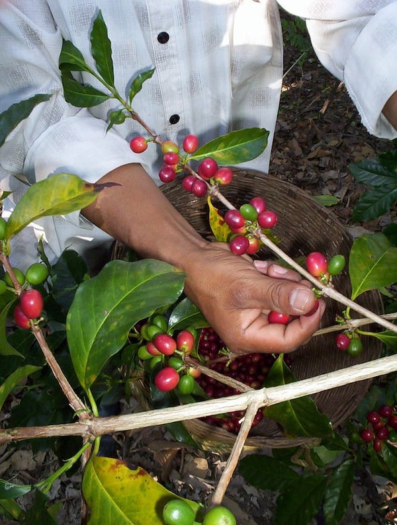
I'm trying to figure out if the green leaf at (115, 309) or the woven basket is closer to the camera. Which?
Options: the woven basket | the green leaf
the green leaf
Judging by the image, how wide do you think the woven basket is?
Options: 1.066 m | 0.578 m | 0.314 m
0.314 m
